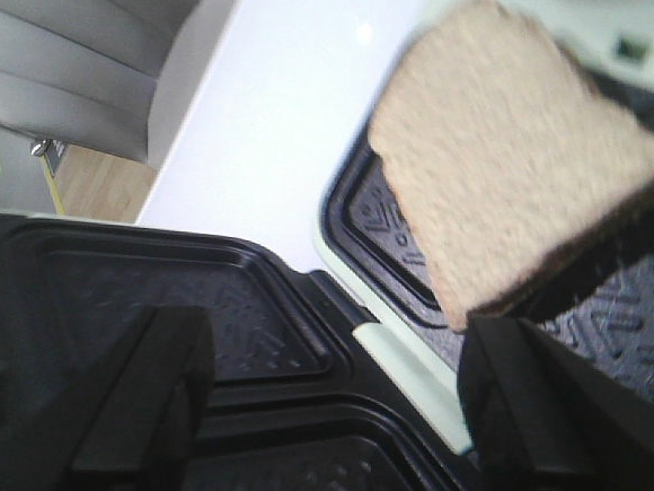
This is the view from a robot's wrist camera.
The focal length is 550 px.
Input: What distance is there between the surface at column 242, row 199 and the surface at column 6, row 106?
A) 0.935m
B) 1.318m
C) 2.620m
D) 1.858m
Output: A
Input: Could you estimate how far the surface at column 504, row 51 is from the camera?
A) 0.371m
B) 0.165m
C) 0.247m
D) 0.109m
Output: C
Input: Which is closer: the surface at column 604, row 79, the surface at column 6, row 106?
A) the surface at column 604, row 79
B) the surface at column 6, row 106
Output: A
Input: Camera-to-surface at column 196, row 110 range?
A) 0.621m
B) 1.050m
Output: A
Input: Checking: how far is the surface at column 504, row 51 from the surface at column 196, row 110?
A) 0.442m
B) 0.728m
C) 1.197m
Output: A
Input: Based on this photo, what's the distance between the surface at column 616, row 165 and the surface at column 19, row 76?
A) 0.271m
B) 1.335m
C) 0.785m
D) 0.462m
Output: B
